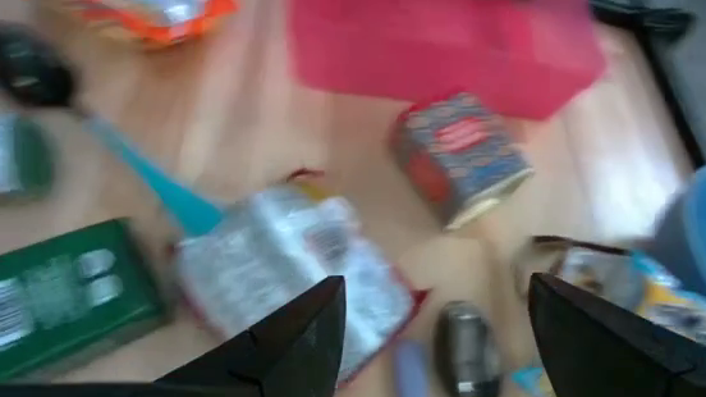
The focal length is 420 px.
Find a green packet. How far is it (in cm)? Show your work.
Location: (81, 304)
Edge pixels: (49, 240), (88, 359)
Apparent size = √((88 - 49)² + (359 - 240)²) = 125 px
True size ≈ 6.0 cm
Distance = focal length · true size / apparent size = 420 · 6.0 / 125 = 20.2 cm
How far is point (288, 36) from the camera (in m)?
0.344
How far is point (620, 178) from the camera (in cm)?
37.5
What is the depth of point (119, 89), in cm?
28.0
